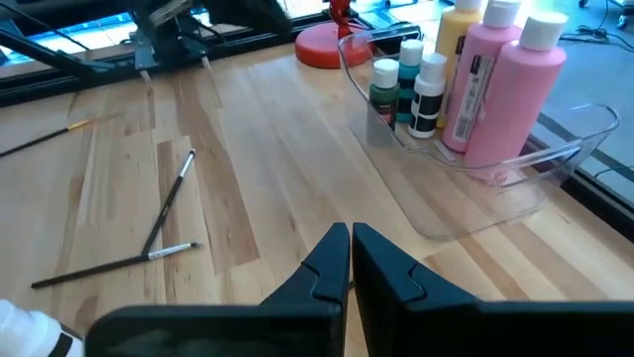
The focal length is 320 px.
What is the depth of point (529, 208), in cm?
32.6
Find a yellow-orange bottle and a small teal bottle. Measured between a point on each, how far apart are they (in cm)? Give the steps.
Yellow-orange bottle: pixel (461, 15), depth ≈ 33.0 cm
Small teal bottle: pixel (410, 55), depth ≈ 37.5 cm
Gap in the image plane ≈ 4.8 cm
Depth gap = 37.5 − 33.0 = 4.5 cm
Straight-line distance = √(gap in the image plane² + depth gap²) = √(4.8² + 4.5²) = 6.6 cm
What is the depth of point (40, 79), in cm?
56.0
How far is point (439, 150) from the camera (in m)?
0.40
